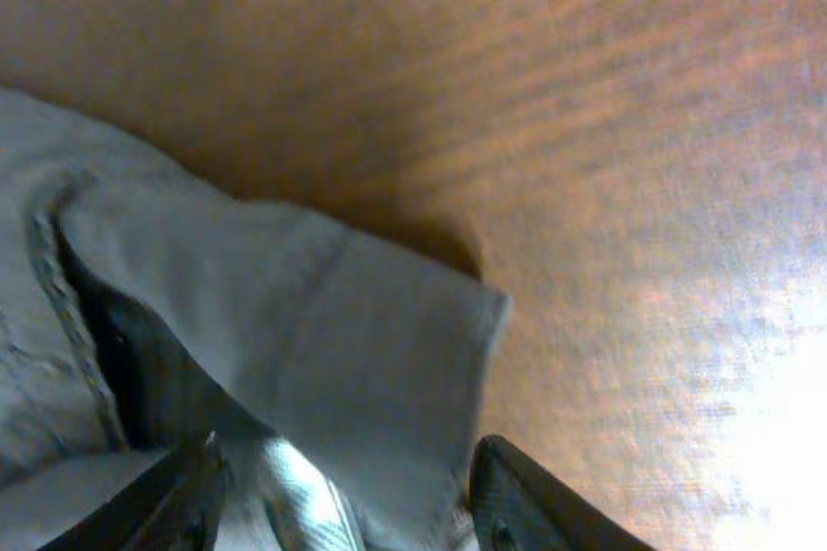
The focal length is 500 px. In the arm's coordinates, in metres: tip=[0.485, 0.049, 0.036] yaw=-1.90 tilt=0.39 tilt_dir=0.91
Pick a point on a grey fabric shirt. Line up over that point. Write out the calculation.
Grey fabric shirt: at (328, 325)
Spot straight below the gripper: (374, 413)
Gap right in the picture ≈ -0.013 m
Gap up in the picture ≈ 0.017 m
Picture right, in the arm's axes = (cos(yaw), sin(yaw)) = (cos(-1.90), sin(-1.90)) = (-0.323, -0.946)
Picture up, in the arm's axes = (-sin(yaw), cos(yaw)) = (0.946, -0.323)
Move = gap right * picture right + gap up * picture up = -0.013 * (-0.323, -0.946) + 0.017 * (0.946, -0.323) = (0.020, 0.007) m
Goal = tip + move = (0.485, 0.049) + (0.020, 0.007) = (0.505, 0.056) m
Length of the move = sqrt(0.020^2 + 0.007^2) = 0.021 m
Lined up before moving (within 0.02 m)? 0.021 >= 0.02, so no
